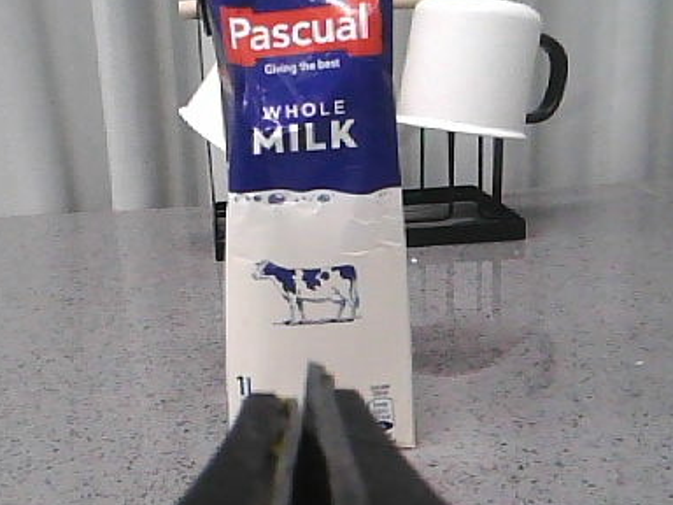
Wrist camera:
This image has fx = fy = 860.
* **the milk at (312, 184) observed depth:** 0.306 m
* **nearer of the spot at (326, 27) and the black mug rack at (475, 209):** the spot at (326, 27)
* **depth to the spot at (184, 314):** 0.513 m
